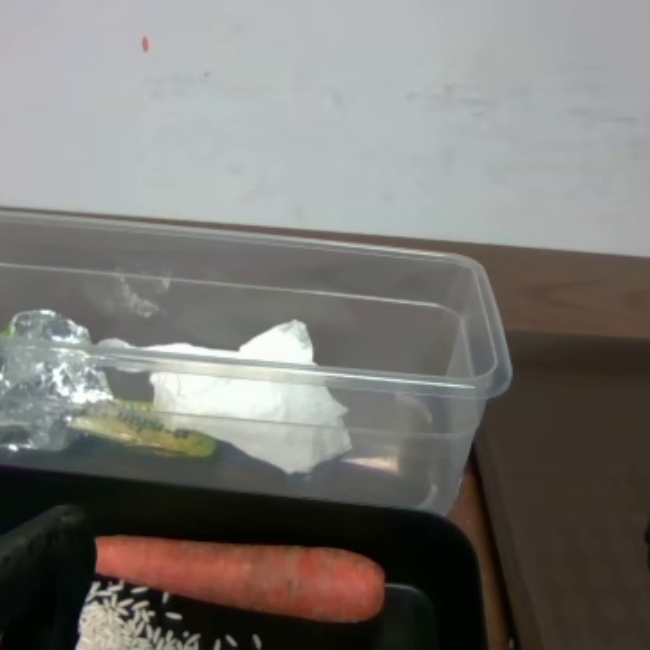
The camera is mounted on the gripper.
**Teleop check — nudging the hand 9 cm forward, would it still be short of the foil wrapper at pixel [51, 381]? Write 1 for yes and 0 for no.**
1

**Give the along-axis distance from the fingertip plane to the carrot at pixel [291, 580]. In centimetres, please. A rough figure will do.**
Approx. 10 cm.

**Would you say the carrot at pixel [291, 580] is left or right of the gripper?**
Looks like left.

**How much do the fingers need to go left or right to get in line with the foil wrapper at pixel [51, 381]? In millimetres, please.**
Around 140 mm left.

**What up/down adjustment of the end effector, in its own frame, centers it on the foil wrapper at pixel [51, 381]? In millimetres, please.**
Go 62 mm down.

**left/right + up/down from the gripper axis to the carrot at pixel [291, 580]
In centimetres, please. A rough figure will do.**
Move 3 cm left and 13 cm down.

